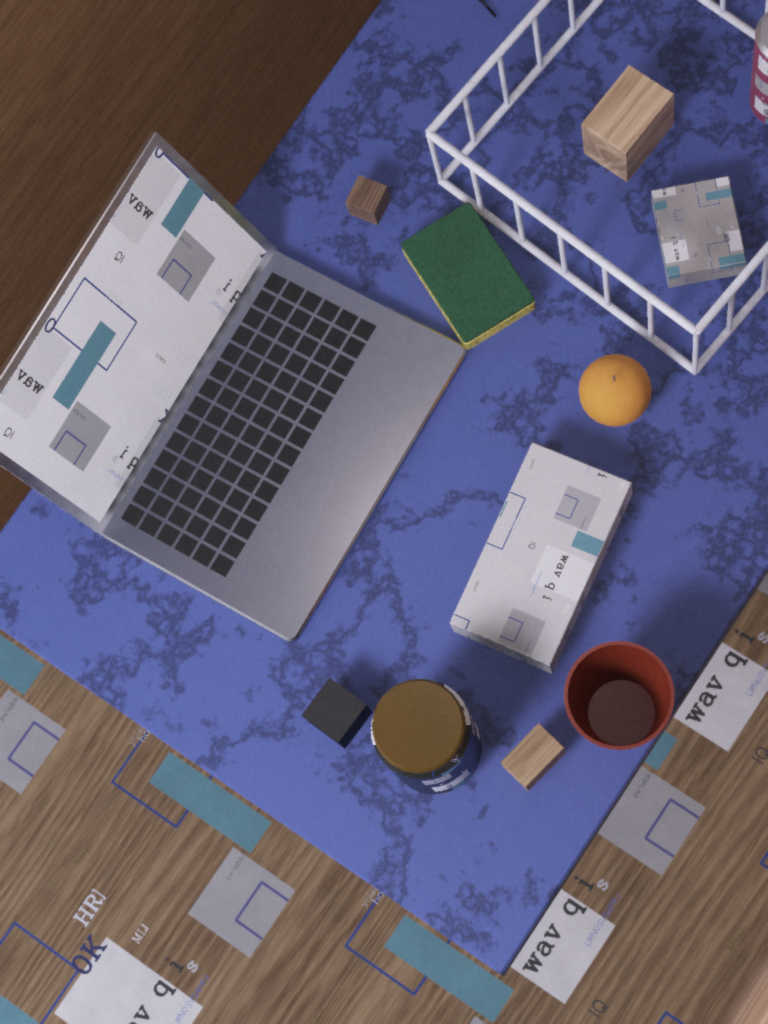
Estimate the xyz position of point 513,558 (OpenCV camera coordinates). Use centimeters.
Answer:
(11.0, 3.9, 177.3)

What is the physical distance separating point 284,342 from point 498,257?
0.206 m

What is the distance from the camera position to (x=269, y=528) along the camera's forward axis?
6.025ft

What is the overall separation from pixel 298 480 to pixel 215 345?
0.492 ft

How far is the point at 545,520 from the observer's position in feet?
5.831

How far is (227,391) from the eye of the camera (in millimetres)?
1873

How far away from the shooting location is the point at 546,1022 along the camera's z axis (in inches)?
97.00

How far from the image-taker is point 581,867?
8.214ft

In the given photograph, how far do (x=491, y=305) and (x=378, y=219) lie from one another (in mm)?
141

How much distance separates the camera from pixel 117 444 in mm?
1837

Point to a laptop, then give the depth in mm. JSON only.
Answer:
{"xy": [215, 397], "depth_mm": 1874}

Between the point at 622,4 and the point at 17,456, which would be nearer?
the point at 17,456

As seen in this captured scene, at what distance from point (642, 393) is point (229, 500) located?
1.227ft

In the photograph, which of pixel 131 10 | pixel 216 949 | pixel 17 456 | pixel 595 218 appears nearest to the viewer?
pixel 17 456

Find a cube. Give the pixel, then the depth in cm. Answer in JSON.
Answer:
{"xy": [368, 200], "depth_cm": 188.4}

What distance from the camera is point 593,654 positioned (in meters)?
1.696

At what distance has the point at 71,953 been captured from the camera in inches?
100.72

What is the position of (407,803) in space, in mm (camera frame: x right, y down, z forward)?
(20, 247, 1772)

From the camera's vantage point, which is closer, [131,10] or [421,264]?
[421,264]
